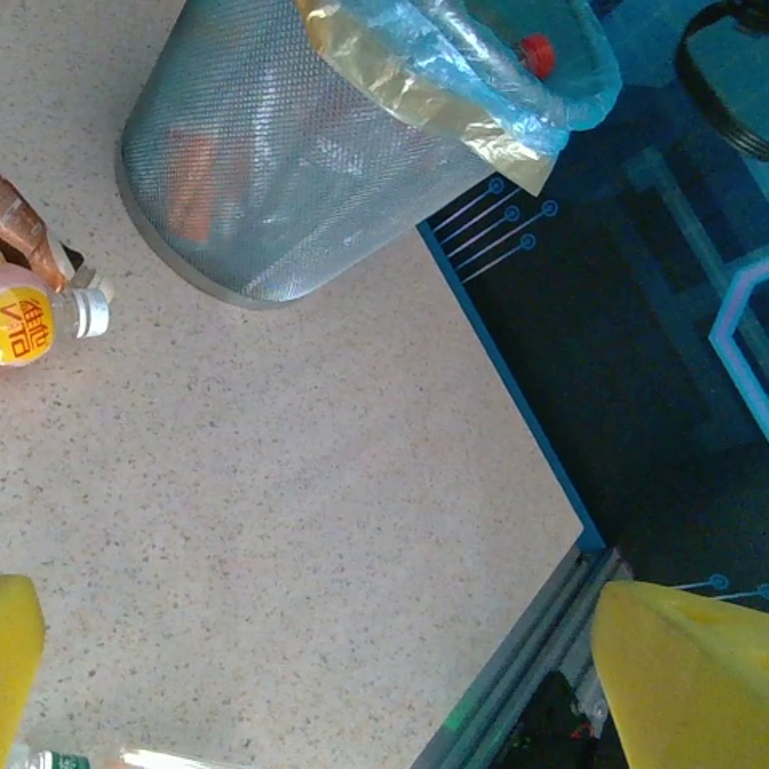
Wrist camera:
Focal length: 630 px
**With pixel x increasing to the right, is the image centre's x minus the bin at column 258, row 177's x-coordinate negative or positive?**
Positive.

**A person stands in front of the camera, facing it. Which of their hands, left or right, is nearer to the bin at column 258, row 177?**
Right.

